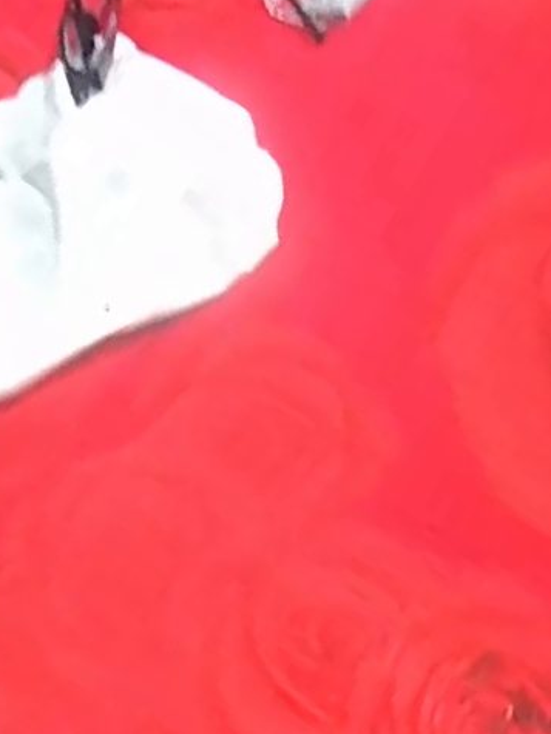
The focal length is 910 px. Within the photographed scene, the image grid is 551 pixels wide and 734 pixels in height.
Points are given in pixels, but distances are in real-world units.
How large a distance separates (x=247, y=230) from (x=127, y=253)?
59 mm

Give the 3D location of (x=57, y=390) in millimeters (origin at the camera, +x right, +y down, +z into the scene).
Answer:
(-93, 10, 397)

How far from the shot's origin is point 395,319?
0.411 metres

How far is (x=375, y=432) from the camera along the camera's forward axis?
0.385 meters

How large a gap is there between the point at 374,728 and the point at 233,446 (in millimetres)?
121

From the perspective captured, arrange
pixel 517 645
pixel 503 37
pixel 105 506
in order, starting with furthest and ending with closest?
pixel 503 37
pixel 105 506
pixel 517 645

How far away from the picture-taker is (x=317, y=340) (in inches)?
16.05

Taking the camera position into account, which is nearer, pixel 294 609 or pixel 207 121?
pixel 294 609

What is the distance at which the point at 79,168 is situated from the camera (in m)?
0.414

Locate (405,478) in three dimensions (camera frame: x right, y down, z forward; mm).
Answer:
(53, 45, 374)

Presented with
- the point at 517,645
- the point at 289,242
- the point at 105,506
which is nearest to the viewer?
the point at 517,645

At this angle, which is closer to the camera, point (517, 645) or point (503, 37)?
point (517, 645)

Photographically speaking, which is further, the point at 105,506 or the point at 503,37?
the point at 503,37

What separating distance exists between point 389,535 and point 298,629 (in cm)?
5.0

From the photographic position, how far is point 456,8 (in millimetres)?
499

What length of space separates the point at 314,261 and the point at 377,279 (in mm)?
31

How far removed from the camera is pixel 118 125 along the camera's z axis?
42.6 cm

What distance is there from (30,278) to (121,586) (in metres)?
0.138

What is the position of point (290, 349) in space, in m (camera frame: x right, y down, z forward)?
(0.007, -0.008, 0.406)

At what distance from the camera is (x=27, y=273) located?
40.5 centimetres

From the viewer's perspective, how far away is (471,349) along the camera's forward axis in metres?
0.400

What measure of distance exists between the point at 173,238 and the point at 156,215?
1.3cm

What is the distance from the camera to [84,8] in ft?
1.578
